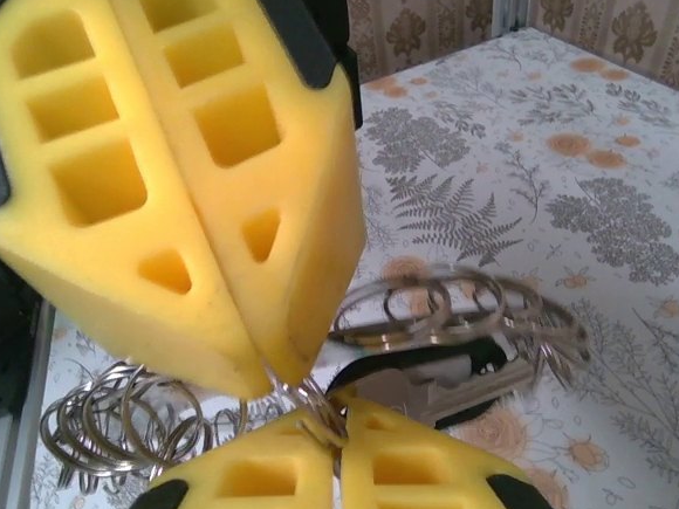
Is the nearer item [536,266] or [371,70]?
[536,266]

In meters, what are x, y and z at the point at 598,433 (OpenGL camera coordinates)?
(0.159, -0.110, -0.281)

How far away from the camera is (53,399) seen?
0.371 m

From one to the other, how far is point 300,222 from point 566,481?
286 mm

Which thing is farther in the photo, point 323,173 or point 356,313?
point 356,313

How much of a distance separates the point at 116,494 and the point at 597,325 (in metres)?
0.357

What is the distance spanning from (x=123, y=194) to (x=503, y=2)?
0.834 metres

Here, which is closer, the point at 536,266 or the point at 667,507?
the point at 667,507

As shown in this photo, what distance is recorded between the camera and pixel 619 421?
284mm

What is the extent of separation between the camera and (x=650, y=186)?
417 mm

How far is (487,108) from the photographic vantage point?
1.830 ft

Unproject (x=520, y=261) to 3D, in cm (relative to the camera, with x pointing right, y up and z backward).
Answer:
(15.1, -0.6, -38.4)

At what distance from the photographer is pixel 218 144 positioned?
0.062m

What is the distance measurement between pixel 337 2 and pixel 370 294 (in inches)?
11.51

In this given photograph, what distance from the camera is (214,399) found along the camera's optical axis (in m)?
0.345

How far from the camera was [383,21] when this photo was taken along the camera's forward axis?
69.8cm

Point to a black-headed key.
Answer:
[432,380]

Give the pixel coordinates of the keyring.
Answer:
[116,421]

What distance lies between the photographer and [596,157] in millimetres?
459
